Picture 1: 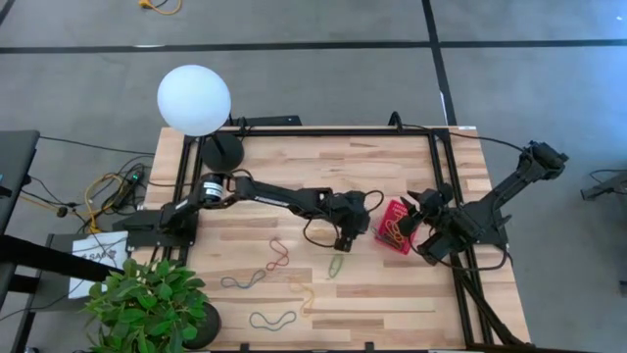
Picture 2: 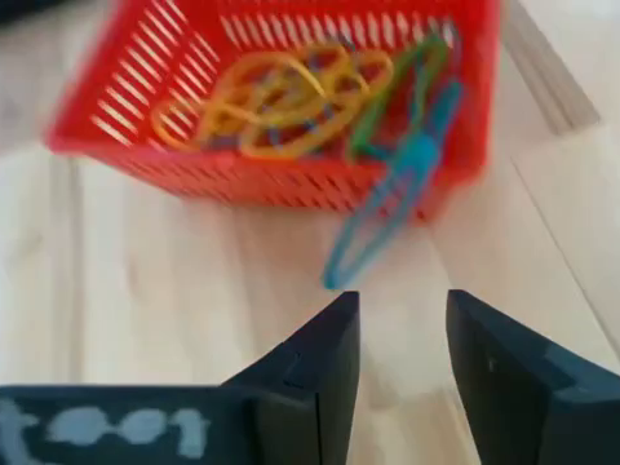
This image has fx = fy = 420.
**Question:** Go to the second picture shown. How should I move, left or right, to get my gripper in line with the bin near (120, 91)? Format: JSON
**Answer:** {"result": "left"}

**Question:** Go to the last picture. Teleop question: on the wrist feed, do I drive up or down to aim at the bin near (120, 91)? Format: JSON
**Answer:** {"result": "up"}

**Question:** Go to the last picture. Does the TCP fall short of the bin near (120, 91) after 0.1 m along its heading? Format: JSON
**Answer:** {"result": false}

